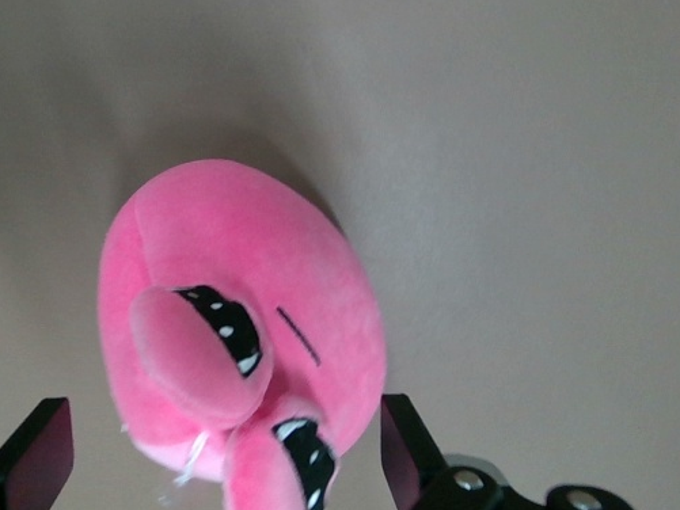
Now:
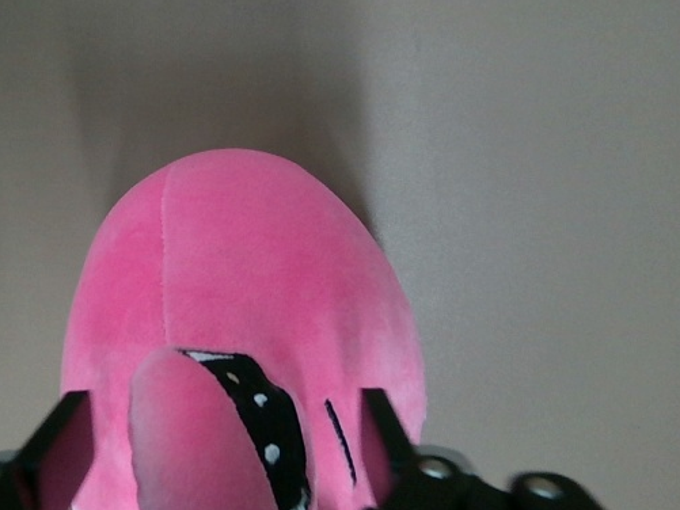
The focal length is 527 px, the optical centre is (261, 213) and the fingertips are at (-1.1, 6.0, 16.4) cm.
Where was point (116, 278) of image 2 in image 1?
[118, 269]
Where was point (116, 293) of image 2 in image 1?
[120, 279]
